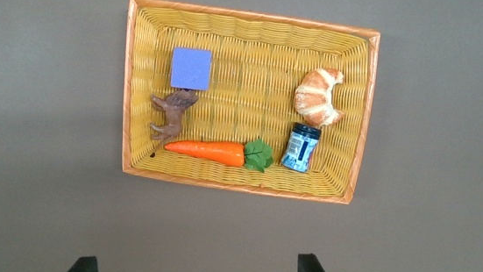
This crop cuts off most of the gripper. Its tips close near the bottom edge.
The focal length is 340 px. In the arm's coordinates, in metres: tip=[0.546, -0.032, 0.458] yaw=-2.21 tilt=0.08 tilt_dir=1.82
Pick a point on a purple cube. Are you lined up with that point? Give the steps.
Purple cube: at (189, 62)
Going straight down, the gripper lands at: (225, 125)
Offset right in the image ≈ -0.053 m
Offset up in the image ≈ 0.109 m
Image right, in the arm's axes = (cos(yaw), sin(yaw)) = (cos(-2.21), sin(-2.21)) = (-0.597, -0.803)
Image up, in the arm's axes = (-sin(yaw), cos(yaw)) = (0.803, -0.597)
Move = offset right * image right + offset up * image up = -0.053 * (-0.597, -0.803) + 0.109 * (0.803, -0.597) = (0.119, -0.023) m
Target = tip + move = (0.546, -0.032) + (0.119, -0.023) = (0.665, -0.055) m
Distance to move = sqrt(0.119^2 + (-0.023)^2) = 0.121 m
Lined up (within 0.02 m)? 0.121 >= 0.02, so no
